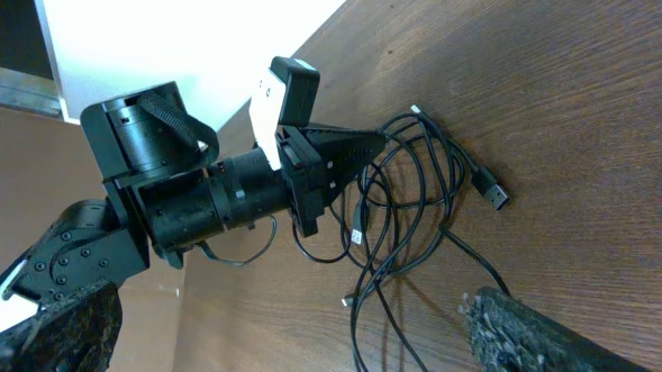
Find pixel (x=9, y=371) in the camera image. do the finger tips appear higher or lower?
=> higher
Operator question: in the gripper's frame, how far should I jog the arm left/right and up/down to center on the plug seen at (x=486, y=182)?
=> 12.6 cm right and 3.9 cm down
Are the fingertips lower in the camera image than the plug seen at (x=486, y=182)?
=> yes
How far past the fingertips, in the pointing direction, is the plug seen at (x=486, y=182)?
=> 15.0 cm
